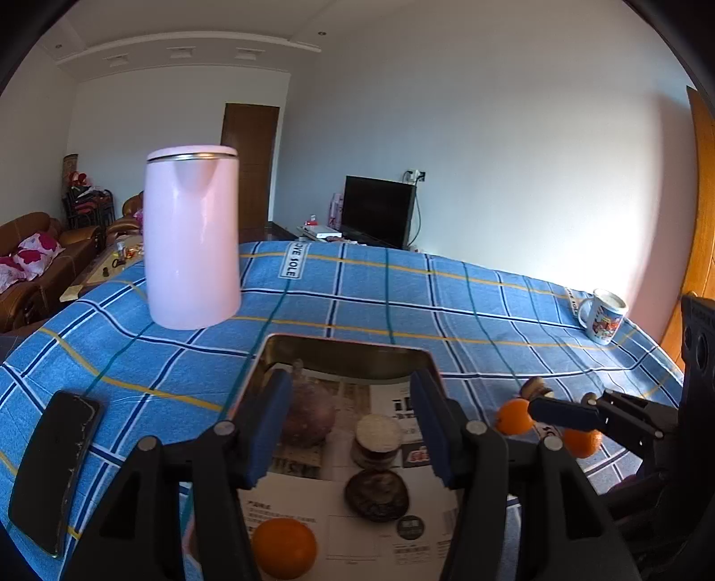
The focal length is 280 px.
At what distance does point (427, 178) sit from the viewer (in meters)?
1.619

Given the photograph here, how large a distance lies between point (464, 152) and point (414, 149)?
42.1 centimetres

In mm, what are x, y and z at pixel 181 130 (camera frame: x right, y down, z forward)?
(-2412, -2509, 2745)

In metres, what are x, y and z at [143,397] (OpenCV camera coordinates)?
(-0.183, 0.081, 0.181)

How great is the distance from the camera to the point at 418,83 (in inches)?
56.63

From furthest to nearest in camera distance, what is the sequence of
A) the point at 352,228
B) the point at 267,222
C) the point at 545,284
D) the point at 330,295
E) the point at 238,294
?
the point at 267,222, the point at 352,228, the point at 545,284, the point at 330,295, the point at 238,294

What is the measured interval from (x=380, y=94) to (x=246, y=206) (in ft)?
9.511

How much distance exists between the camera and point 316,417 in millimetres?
170

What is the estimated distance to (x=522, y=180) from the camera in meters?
1.090

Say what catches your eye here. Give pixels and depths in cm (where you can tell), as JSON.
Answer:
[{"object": "tray", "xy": [343, 348], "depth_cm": 24.3}, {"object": "orange", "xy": [283, 548]}]

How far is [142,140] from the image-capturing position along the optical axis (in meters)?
2.452

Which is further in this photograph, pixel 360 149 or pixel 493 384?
pixel 360 149

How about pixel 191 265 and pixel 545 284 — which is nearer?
pixel 191 265

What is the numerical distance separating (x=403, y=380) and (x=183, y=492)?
8.44 inches

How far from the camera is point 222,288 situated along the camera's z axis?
315 mm

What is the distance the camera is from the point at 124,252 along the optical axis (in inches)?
52.53

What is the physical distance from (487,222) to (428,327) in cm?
125.9

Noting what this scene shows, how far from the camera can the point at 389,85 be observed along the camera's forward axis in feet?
5.476
